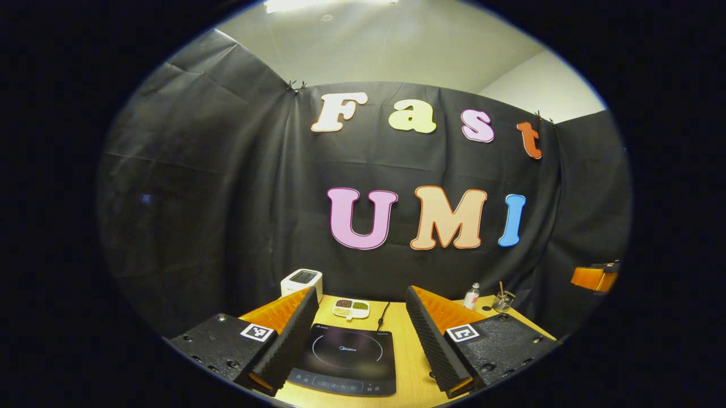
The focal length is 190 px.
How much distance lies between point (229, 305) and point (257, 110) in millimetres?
1073

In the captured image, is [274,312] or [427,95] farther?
[427,95]

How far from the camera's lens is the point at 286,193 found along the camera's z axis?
861 mm

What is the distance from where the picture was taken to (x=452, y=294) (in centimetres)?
70.2

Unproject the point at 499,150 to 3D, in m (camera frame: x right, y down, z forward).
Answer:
(0.684, -0.325, 0.684)

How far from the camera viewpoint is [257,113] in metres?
0.66

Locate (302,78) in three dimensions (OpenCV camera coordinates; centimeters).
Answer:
(-54.5, -128.6, 113.8)

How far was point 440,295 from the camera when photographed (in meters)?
0.71

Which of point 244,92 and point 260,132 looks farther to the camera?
point 260,132

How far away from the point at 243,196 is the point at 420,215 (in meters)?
0.79

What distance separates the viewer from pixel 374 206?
0.76m

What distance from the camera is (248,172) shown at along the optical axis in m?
0.71

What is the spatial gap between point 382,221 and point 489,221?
0.50 metres

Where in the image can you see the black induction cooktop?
[346, 360]

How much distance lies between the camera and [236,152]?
0.60 meters

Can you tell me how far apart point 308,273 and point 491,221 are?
0.87 metres

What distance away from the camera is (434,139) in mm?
737
